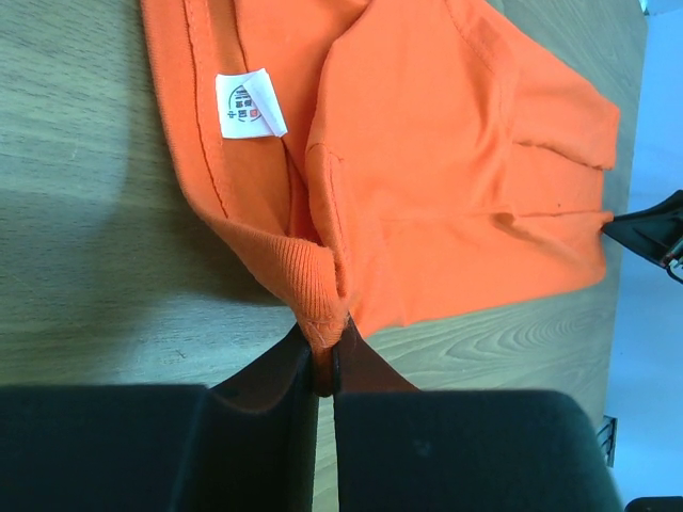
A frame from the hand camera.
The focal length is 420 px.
In camera coordinates, the white label near (251, 105) has a depth of 0.174 m.
As for the t-shirt near (427, 160) and the spot at (351, 166), the farther away is the t-shirt near (427, 160).
For the spot at (399, 67) versus the spot at (260, 62), the deeper object is the spot at (399, 67).
Of the spot at (383, 46) and the spot at (471, 111), the one with the larger depth is the spot at (471, 111).
